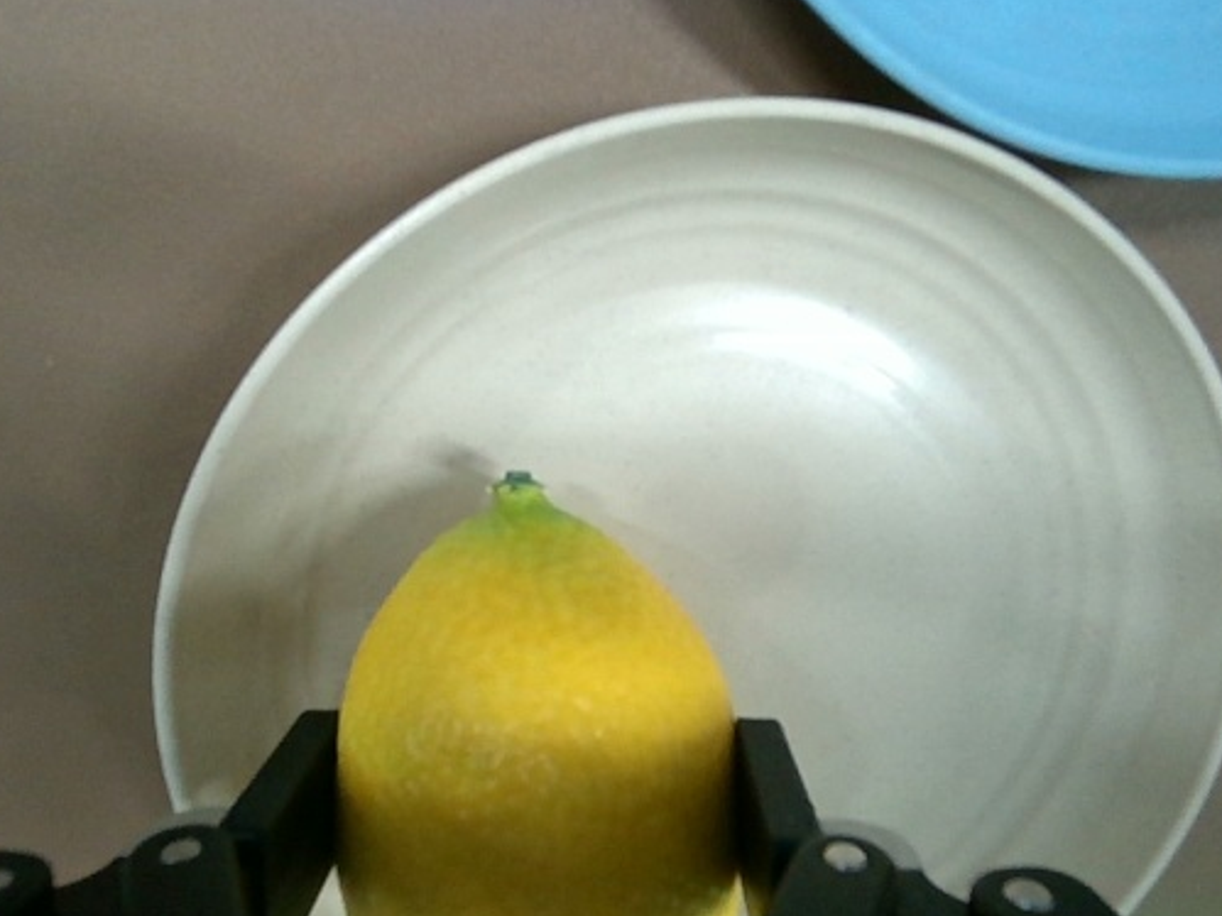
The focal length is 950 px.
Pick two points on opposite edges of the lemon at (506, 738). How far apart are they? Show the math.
Real size ≈ 5.8 cm
Edges: (339, 738), (733, 738)
Size in pixels = 733 - 339 = 394 px
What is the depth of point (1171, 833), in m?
0.184
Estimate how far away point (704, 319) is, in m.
0.174
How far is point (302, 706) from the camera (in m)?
0.180
